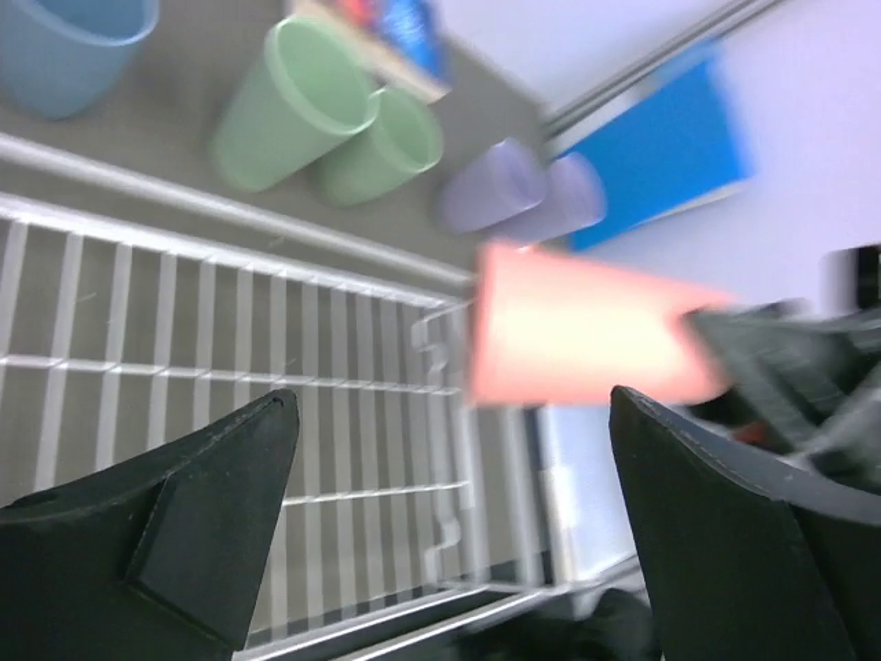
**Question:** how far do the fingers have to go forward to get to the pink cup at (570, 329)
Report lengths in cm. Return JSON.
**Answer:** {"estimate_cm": 8}

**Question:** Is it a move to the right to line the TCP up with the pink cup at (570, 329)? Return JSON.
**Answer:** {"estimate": true}

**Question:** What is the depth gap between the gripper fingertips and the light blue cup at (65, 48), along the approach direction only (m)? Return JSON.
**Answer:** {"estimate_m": 0.22}

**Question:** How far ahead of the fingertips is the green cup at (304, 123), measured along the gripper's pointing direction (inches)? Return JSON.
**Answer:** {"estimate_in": 10}

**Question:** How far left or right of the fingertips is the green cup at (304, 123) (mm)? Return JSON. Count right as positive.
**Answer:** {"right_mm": -101}

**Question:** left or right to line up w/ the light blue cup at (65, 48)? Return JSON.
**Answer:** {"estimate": "left"}

